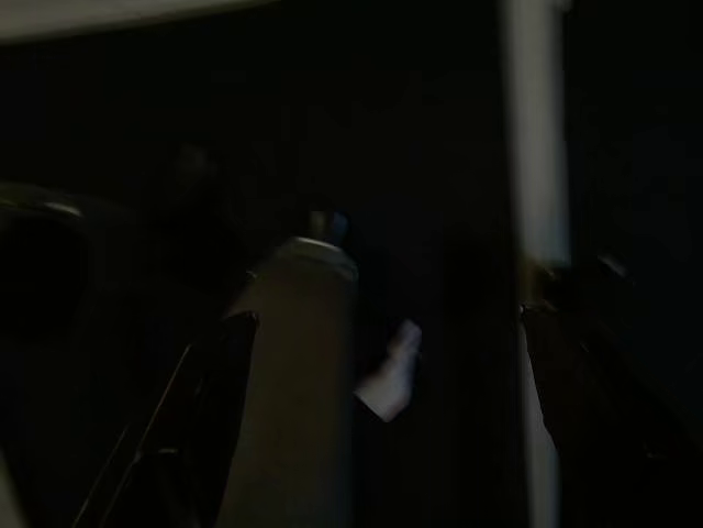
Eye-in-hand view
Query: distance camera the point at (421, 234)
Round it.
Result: 50 cm
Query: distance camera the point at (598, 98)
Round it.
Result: 47 cm
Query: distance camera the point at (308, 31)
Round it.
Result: 47 cm
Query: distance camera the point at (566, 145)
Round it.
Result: 48 cm
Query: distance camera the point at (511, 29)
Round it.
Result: 46 cm
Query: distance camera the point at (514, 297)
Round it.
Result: 50 cm
